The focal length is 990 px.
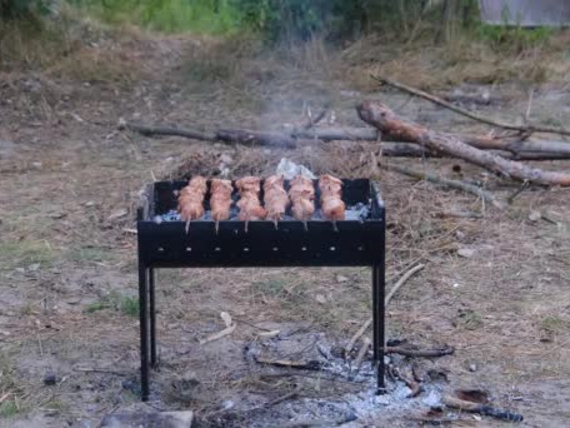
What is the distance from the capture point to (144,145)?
8.57 metres

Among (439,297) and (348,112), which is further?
(348,112)

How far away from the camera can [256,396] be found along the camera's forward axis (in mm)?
4074

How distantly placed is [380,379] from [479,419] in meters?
0.42

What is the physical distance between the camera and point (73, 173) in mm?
7654

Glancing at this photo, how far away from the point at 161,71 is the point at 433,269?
6.74m

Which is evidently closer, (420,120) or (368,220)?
(368,220)

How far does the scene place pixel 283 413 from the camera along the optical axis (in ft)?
12.8

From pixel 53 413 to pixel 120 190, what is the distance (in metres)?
3.28

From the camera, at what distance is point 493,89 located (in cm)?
1098

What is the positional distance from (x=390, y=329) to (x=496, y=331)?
20.0 inches

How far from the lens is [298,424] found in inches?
149

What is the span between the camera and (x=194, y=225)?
3.63m

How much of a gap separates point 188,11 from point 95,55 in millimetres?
2852

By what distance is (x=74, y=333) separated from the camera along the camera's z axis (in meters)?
4.72

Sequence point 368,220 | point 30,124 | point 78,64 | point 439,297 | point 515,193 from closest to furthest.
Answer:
1. point 368,220
2. point 439,297
3. point 515,193
4. point 30,124
5. point 78,64

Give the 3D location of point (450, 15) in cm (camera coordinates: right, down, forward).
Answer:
(202, -242, 1213)

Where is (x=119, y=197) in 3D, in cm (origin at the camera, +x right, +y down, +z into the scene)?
(-115, -12, 687)

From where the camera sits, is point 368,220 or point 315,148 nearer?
point 368,220

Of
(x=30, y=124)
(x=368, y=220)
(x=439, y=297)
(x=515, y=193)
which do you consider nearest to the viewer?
(x=368, y=220)

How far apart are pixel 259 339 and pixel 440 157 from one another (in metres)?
3.12

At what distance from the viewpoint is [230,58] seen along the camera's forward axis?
38.6ft

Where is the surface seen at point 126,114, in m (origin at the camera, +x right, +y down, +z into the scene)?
(-1.56, -0.98, 9.82)
